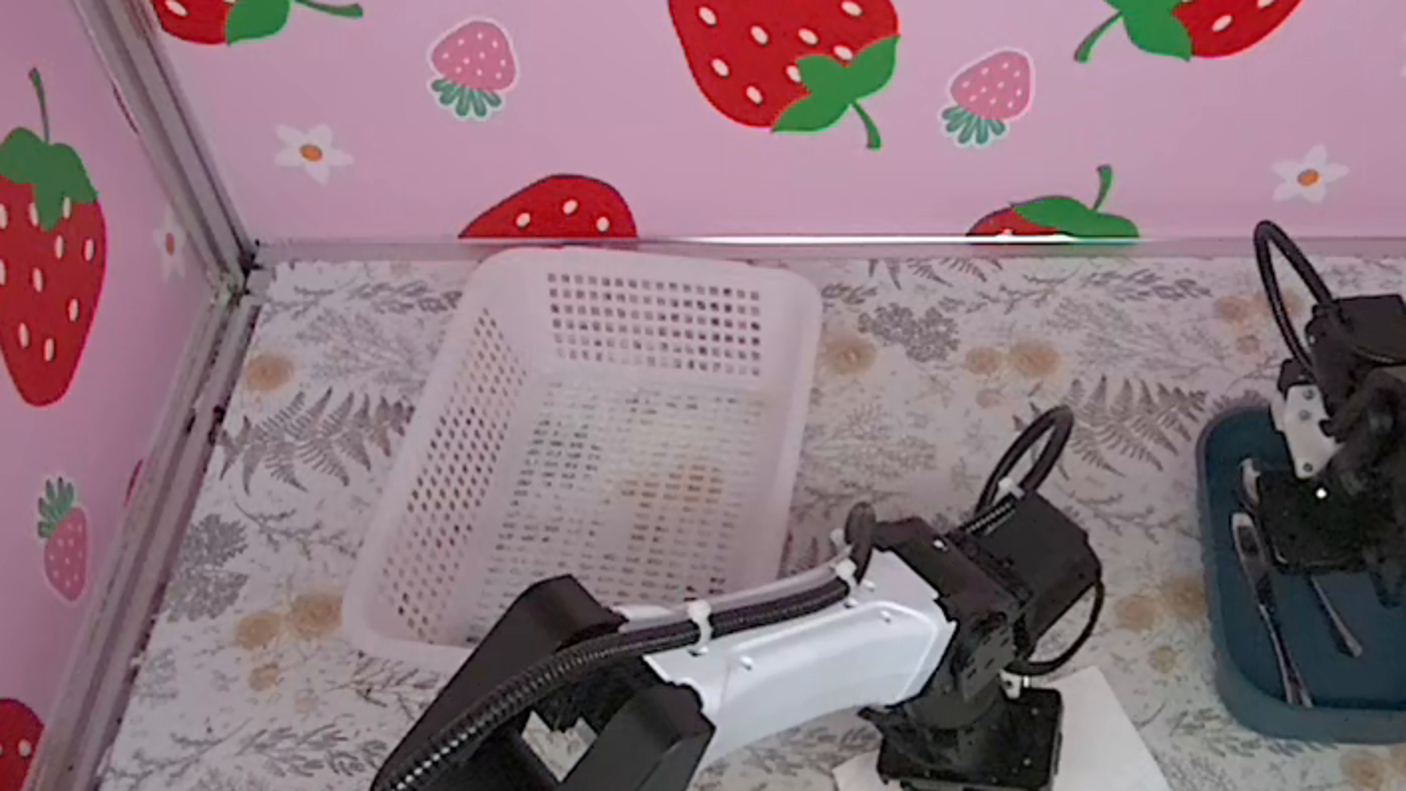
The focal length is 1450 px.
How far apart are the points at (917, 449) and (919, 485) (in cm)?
3.3
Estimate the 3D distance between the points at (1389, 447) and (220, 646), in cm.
77.2
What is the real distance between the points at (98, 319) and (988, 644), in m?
0.75
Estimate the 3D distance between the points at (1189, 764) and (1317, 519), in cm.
17.9
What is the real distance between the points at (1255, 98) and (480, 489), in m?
0.68
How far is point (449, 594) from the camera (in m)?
1.00
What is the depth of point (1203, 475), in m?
1.02
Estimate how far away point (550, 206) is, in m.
1.26
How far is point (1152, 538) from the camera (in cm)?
106.2
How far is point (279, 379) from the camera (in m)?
1.16
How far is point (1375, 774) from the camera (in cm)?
94.3
